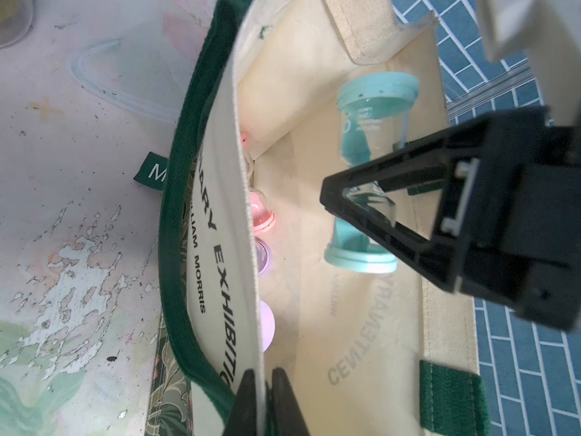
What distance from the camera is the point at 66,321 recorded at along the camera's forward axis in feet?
0.638

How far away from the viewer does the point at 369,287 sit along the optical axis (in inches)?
8.61

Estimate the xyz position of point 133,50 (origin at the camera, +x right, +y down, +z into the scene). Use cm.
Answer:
(-18.5, -18.3, 27.4)

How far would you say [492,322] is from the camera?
637 mm

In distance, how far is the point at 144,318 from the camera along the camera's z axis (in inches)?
9.11

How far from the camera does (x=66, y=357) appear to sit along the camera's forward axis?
0.624 feet

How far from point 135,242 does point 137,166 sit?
0.257 feet

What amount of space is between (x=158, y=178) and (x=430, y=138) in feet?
0.823

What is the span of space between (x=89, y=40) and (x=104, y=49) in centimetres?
1.4

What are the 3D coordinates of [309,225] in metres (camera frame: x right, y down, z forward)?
(0.019, 0.008, 0.261)

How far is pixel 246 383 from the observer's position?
0.250 ft

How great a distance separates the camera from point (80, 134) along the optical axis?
226 mm

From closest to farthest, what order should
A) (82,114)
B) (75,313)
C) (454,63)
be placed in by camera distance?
(75,313), (82,114), (454,63)

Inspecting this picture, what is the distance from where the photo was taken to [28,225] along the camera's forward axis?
0.190m

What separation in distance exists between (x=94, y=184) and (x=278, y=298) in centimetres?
21.7

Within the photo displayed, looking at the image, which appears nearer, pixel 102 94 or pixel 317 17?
pixel 317 17

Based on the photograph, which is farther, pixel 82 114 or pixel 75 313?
pixel 82 114

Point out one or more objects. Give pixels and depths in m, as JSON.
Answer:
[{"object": "pink hourglass", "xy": [262, 215], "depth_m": 0.274}, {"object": "open canvas bag", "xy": [320, 93], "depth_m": 0.193}]
